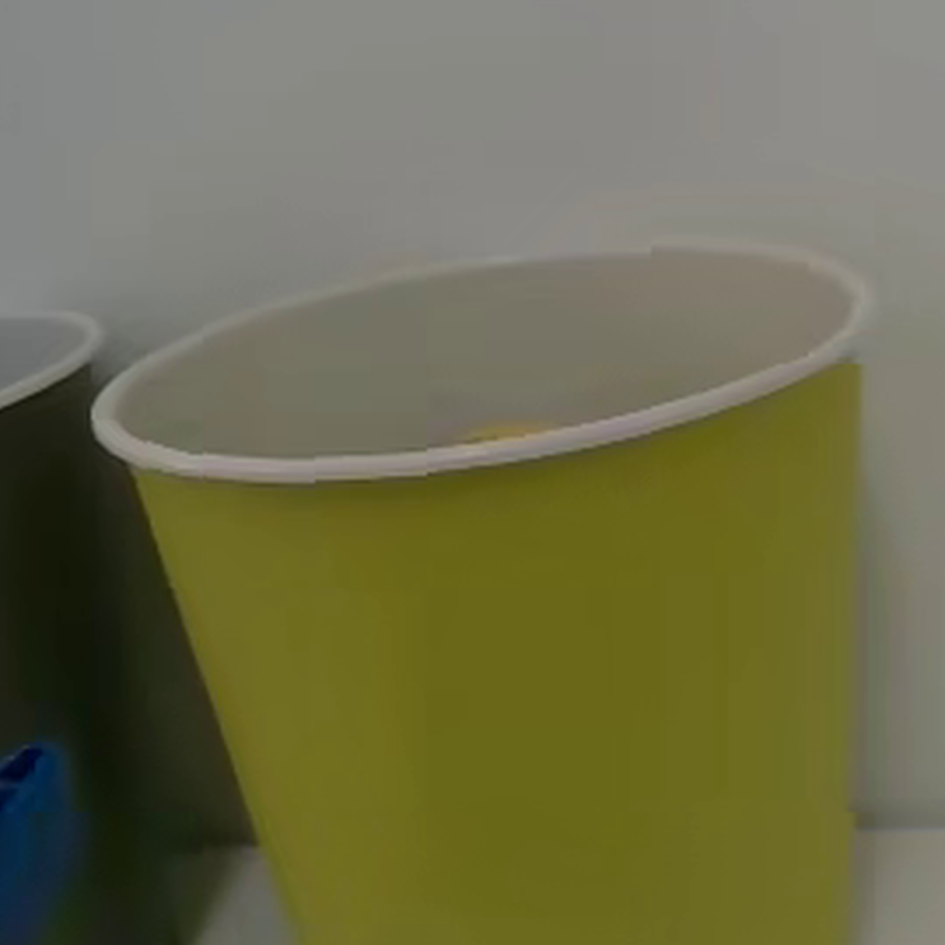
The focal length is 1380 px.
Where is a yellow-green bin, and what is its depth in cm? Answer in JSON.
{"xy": [533, 687], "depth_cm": 30.0}
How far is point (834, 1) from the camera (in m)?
0.436
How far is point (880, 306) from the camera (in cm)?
45.9
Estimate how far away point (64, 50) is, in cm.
47.9
